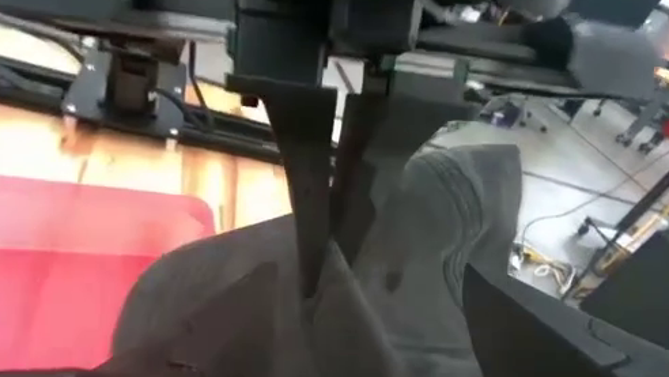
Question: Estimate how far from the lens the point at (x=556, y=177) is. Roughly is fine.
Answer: about 3.53m

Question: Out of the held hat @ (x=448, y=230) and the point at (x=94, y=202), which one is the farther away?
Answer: the point at (x=94, y=202)

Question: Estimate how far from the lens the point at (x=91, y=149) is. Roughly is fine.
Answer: about 0.47m

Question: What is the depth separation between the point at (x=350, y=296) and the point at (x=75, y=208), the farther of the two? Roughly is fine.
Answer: about 0.20m

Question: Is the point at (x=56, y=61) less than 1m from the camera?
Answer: yes

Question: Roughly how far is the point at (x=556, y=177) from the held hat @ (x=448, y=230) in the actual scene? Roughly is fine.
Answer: about 3.80m

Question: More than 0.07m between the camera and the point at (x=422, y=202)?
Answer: yes

